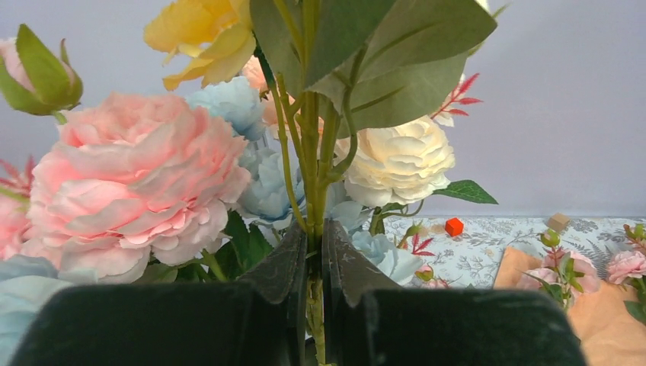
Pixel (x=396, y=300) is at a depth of 32 mm.
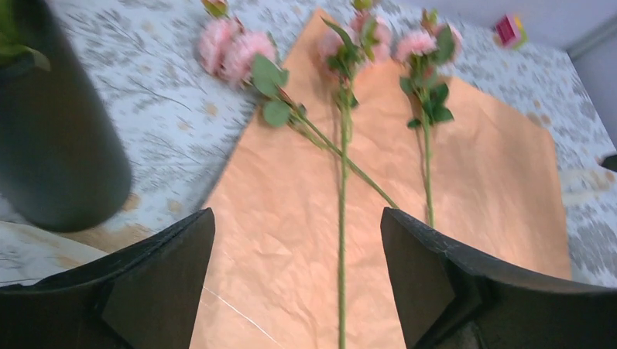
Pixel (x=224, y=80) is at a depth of 434 mm.
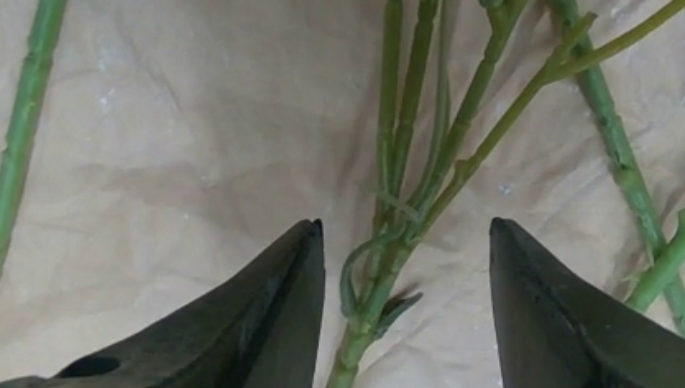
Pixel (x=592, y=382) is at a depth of 67 mm.
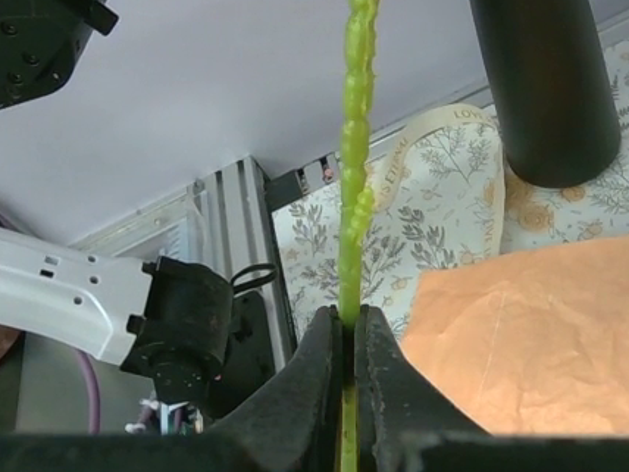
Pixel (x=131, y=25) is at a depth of 636 mm.
